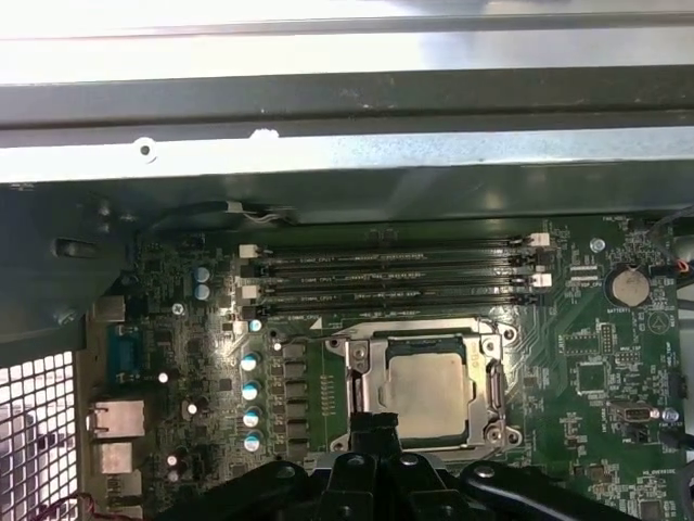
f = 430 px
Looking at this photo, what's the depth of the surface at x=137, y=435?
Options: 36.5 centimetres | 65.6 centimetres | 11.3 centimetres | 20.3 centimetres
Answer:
20.3 centimetres
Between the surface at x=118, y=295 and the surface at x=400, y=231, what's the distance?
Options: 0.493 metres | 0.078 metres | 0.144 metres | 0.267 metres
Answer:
0.144 metres
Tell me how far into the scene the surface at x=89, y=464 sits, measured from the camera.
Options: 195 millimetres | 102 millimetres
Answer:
195 millimetres
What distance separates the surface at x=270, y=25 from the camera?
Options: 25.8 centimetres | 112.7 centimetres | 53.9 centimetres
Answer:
25.8 centimetres
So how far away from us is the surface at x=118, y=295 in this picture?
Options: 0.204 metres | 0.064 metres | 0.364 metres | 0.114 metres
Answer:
0.204 metres
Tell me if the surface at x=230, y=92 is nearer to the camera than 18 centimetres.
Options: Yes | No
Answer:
Yes
